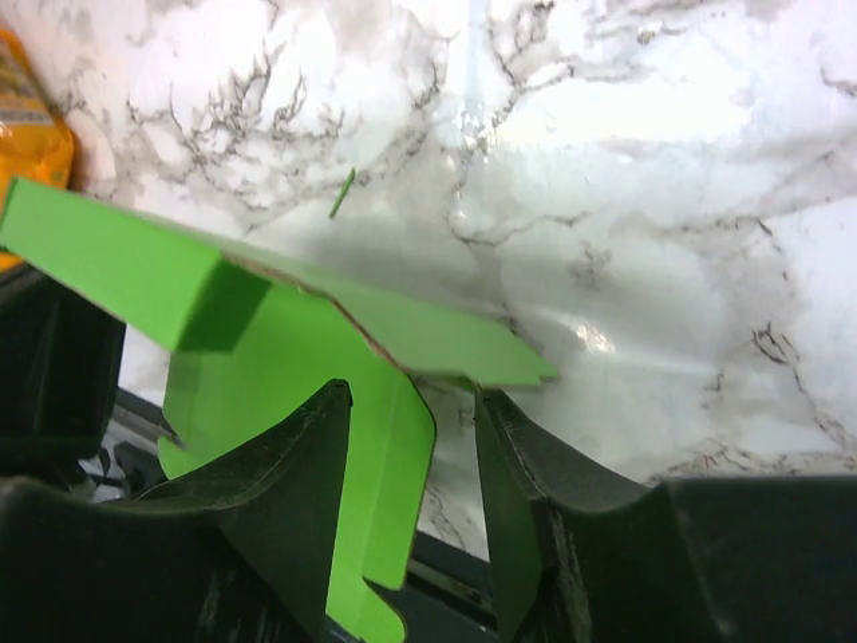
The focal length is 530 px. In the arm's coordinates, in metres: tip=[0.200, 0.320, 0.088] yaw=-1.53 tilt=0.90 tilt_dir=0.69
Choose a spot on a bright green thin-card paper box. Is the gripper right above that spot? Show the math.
Bright green thin-card paper box: at (316, 318)
Where the gripper would land: (516, 349)
Offset right in the image ≈ -0.066 m
Offset up in the image ≈ 0.012 m
Image right, in the arm's axes = (cos(yaw), sin(yaw)) = (cos(-1.53), sin(-1.53)) = (0.041, -0.999)
Image up, in the arm's axes = (-sin(yaw), cos(yaw)) = (0.999, 0.041)
Move = offset right × image right + offset up × image up = -0.066 × (0.041, -0.999) + 0.012 × (0.999, 0.041) = (0.009, 0.066) m
New position = tip + move = (0.200, 0.320) + (0.009, 0.066) = (0.209, 0.386) m
Distance to move = √(0.009² + 0.066²) = 0.067 m
Lined up (within 0.02 m)? 0.067 ≥ 0.02, so no
